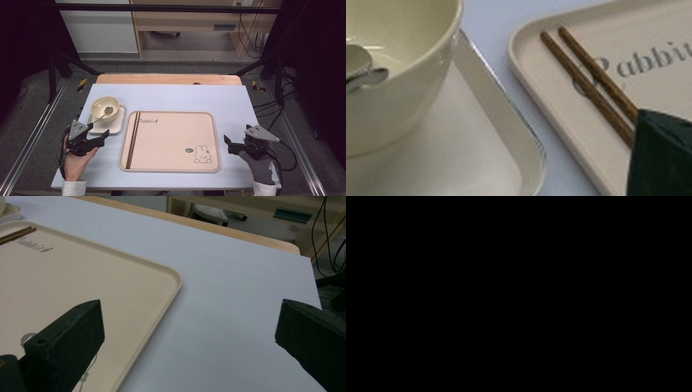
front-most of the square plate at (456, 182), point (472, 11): square plate at (456, 182)
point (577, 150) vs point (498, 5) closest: point (577, 150)
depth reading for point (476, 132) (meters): 0.222
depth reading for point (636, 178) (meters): 0.103
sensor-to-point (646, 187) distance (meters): 0.099
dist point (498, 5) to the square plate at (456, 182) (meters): 0.152
